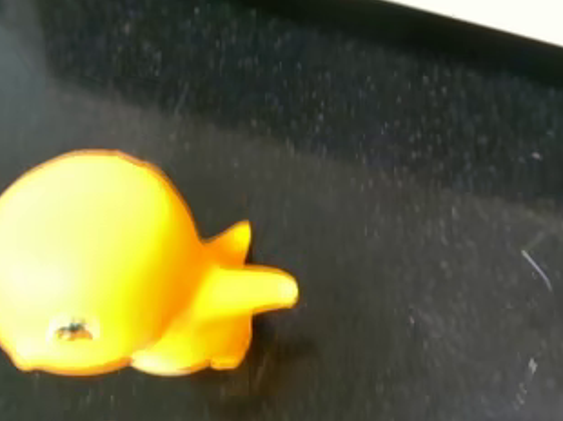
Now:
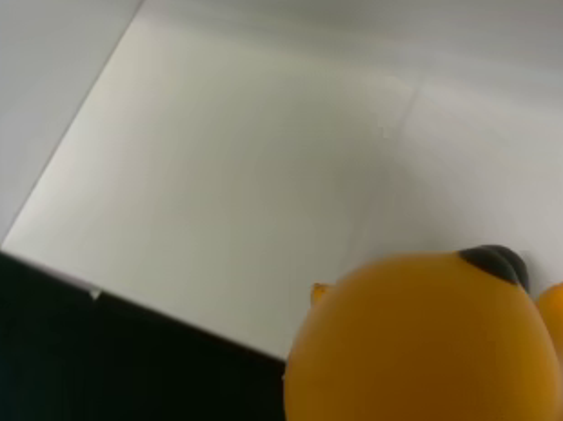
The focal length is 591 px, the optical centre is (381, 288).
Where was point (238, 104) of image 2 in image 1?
out of view
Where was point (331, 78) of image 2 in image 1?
out of view
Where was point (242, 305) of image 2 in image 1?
out of view
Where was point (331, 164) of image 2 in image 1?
out of view
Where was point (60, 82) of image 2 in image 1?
out of view
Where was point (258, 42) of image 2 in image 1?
out of view
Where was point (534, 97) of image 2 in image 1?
out of view
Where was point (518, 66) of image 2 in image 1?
out of view
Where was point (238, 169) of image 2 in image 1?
out of view
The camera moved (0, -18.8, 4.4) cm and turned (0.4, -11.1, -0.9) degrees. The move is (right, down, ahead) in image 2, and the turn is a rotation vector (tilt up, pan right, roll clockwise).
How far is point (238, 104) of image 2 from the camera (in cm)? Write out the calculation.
Match in image 1: out of view, so can't triangulate
Depth by eye ≈ 27.5 cm
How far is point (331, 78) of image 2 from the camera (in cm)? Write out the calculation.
Match in image 1: out of view, so can't triangulate
Depth by eye ≈ 27.0 cm
